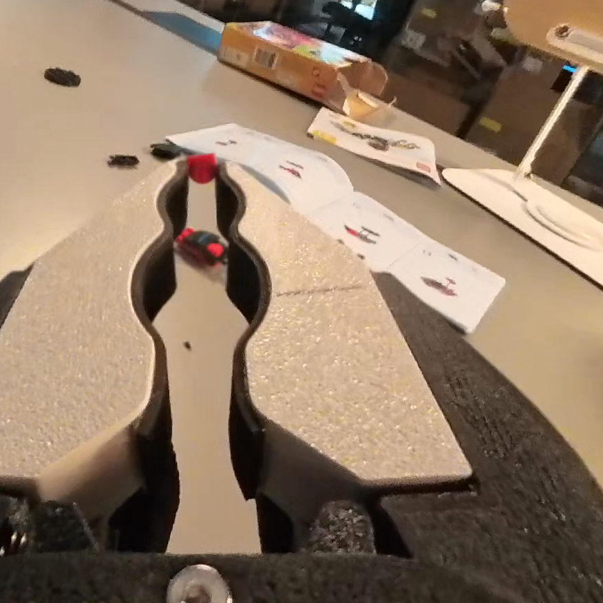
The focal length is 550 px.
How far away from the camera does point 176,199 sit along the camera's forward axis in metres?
0.12

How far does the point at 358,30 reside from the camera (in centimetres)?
427.6

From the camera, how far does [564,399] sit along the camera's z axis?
0.36 meters

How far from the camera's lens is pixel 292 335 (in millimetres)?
86
